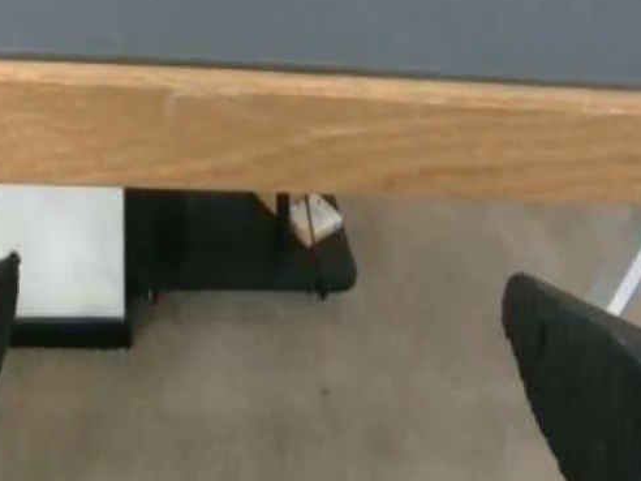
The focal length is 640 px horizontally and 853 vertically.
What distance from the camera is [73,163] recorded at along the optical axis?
0.467ft

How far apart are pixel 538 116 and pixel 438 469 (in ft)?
3.07

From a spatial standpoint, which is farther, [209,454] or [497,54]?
[209,454]

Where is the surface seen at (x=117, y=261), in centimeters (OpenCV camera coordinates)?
(-33.5, 2.5, 101.1)

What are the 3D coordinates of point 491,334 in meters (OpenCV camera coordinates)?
(0.316, 0.137, 1.279)

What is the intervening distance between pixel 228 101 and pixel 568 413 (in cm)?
8.3

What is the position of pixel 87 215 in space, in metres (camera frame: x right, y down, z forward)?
(-0.368, -0.030, 0.963)

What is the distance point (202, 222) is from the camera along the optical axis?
1.23 metres

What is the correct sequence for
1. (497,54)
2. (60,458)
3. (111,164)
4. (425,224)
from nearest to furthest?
(111,164) < (497,54) < (60,458) < (425,224)

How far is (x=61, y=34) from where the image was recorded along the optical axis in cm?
14.1

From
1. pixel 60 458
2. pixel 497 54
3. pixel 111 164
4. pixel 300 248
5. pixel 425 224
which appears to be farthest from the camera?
pixel 425 224

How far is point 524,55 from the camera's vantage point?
0.18m

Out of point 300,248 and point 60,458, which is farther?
point 300,248

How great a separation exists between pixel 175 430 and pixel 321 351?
295 millimetres

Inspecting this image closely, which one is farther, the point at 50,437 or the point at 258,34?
the point at 50,437

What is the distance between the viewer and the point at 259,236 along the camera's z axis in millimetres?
1245

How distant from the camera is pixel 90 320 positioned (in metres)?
1.03

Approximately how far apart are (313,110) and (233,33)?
0.083ft

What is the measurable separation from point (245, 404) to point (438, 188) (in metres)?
0.91

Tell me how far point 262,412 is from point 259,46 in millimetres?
920

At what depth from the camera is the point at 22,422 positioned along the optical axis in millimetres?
928

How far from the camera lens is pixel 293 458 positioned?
3.262 feet

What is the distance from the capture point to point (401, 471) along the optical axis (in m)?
1.03
